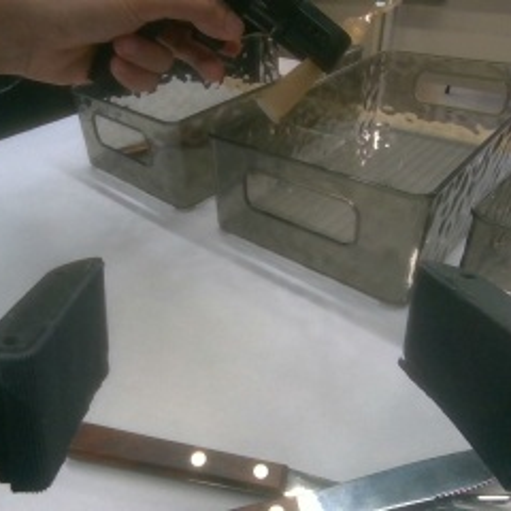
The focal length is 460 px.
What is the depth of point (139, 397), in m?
0.24
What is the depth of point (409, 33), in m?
1.31
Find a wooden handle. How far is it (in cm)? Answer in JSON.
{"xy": [107, 446], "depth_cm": 20.6}
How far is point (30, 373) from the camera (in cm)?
6.5
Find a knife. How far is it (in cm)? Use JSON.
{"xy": [448, 473], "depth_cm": 18.5}
